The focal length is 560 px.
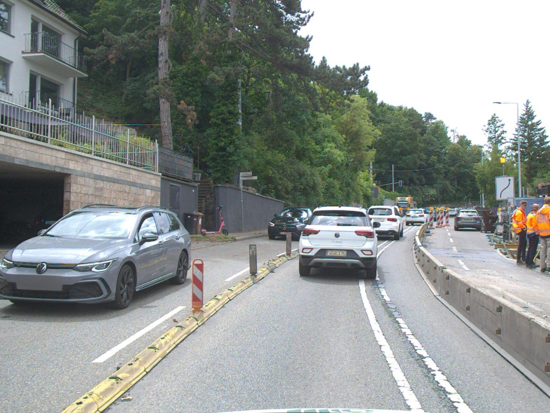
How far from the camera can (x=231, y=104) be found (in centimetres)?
2889

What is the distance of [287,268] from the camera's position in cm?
1424

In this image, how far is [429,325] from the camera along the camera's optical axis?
296 inches

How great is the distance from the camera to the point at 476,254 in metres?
19.1

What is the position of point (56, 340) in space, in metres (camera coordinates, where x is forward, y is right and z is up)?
(6.28, -2.42, -1.42)

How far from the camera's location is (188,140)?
102 feet

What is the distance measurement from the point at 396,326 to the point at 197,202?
757 inches

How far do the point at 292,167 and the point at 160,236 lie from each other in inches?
1184

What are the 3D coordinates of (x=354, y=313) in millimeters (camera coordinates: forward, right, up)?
(8290, 1195, -1529)

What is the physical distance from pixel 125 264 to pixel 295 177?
104 ft

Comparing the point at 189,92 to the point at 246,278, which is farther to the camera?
the point at 189,92

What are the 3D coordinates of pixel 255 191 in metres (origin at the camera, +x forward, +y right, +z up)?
(33.56, -1.14, 0.88)

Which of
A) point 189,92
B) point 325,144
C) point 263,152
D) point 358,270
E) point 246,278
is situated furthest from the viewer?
point 325,144

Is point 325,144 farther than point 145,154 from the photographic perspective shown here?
Yes

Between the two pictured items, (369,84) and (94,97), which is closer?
(369,84)

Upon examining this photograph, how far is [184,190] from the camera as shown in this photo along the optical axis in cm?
2466

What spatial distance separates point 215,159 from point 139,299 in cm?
2069

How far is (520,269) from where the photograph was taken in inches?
577

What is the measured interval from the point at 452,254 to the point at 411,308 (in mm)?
11303

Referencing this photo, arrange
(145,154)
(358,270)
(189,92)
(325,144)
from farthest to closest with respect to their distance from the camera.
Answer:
(325,144)
(189,92)
(145,154)
(358,270)

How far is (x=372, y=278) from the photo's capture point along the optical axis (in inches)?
470

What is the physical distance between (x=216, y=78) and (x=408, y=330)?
19856mm

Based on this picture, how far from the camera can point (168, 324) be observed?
7.27m
